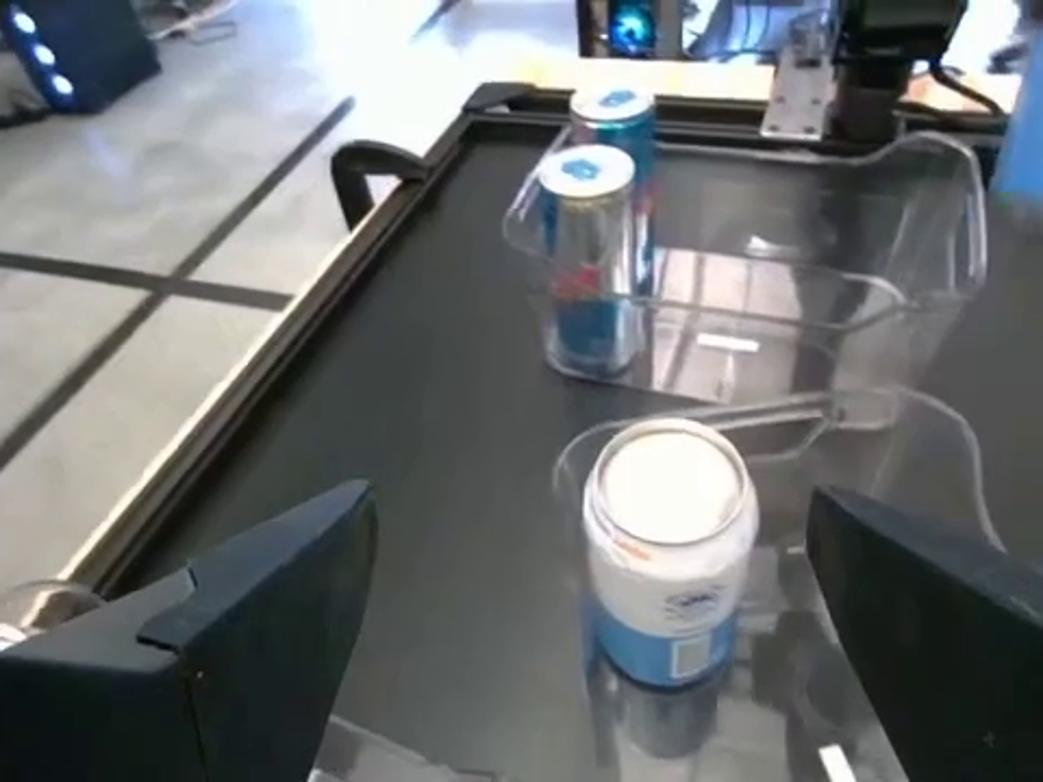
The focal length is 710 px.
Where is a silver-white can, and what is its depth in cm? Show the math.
Location: (668, 492)
Opposite edges: (589, 552), (750, 552)
Span in pixels = 750 − 589 = 161 px
True span ≈ 5.8 cm
Distance from the camera = focal length × true span / span in pixels = 710 × 5.8 / 161 = 25.6 cm
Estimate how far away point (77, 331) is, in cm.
196.5
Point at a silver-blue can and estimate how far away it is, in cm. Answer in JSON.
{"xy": [585, 172], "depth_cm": 38.3}
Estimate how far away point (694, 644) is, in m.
0.290
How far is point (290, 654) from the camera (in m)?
0.077
